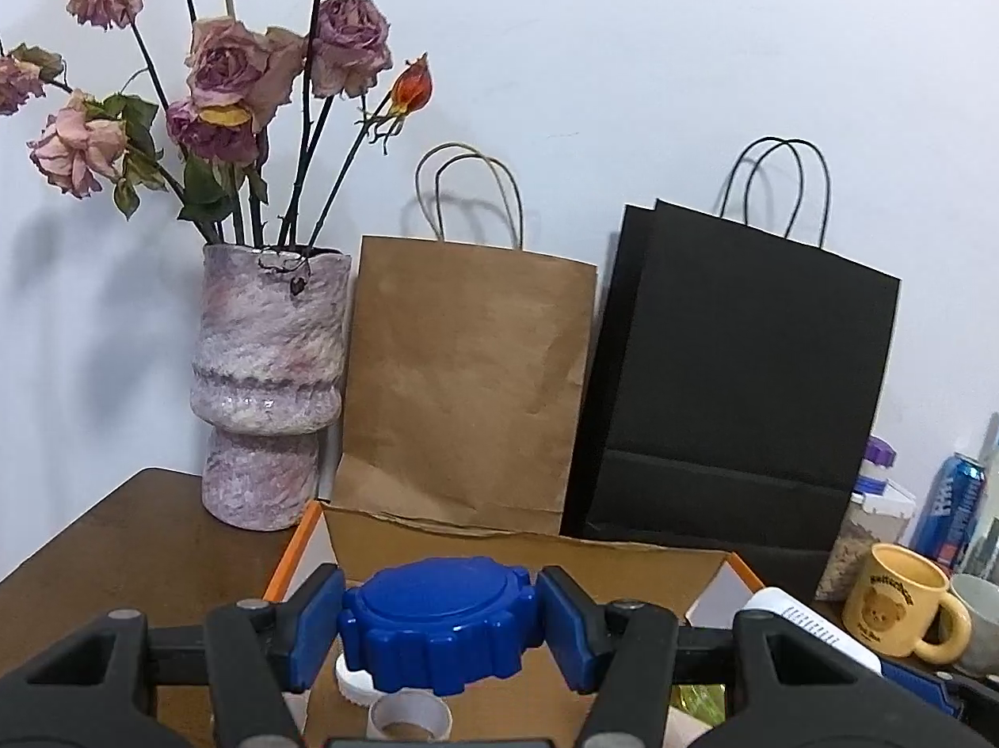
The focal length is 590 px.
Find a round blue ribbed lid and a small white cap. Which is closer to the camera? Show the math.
Round blue ribbed lid: pixel (435, 624), depth ~ 12.5 cm
Small white cap: pixel (356, 685), depth ~ 32.1 cm
Depths: 12.5 < 32.1
Closer to the camera: round blue ribbed lid
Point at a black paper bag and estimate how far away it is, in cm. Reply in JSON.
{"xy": [743, 345], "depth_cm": 43.4}
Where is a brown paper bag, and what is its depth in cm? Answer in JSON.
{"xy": [470, 341], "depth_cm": 49.7}
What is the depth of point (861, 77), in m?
0.44
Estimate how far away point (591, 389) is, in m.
0.53
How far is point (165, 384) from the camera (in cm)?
59.2
